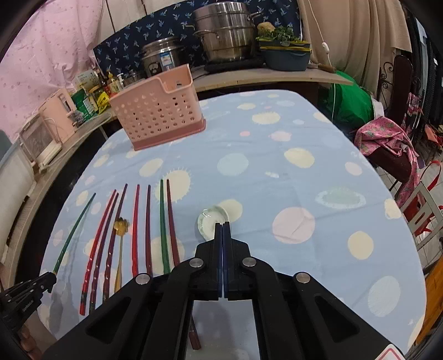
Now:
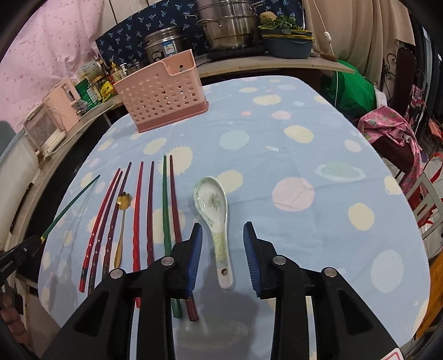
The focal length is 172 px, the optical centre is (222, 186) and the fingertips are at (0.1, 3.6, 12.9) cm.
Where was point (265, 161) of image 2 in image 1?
[265, 189]
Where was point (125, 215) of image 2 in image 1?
[123, 242]
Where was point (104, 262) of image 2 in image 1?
[103, 289]
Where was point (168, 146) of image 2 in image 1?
[165, 169]
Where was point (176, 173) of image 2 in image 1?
[174, 200]
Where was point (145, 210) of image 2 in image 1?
[143, 238]
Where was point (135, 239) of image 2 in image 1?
[134, 268]
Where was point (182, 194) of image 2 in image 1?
[181, 223]
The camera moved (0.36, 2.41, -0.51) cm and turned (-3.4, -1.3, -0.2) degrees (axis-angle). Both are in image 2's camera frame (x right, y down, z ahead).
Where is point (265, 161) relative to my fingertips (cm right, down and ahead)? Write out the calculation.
In image 1: (265, 189)
Lens distortion: small
Without the rotation = (265, 189) rotated by (3.4, 1.3, 0.2) degrees = (269, 179)
Parallax in y = 179 − 161 = 18 px
Pixels from centre = 179 − 186 = -7 px
Depth = (focal length × move down − pixels from centre × move ahead) ÷ parallax = (172 × 2.41 − (-7) × (-0.51)) ÷ 18 = (414.52 − 3.57) ÷ 18 = 410.95 ÷ 18 = 22.8 cm
Right of the camera ≈ 5.9 cm
Down from the camera ≈ -3.3 cm
Offset = (right, down, depth) − fingertips = (5.9, -3.3, 22.8) − (0.1, 3.6, 12.9) = (5.8, -6.9, 9.9) cm
Is that point where the fingertips would close? no
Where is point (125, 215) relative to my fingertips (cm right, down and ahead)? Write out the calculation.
In image 1: (123, 242)
Lens distortion: too large to triangulate
Depth by eye ≈ 21.9 cm
Right of the camera ≈ -14.1 cm
Down from the camera ≈ 4.2 cm
Offset = (right, down, depth) − fingertips = (-14.1, 4.2, 21.9) − (0.1, 3.6, 12.9) = (-14.2, 0.6, 9.0) cm
Is that point where the fingertips would close? no
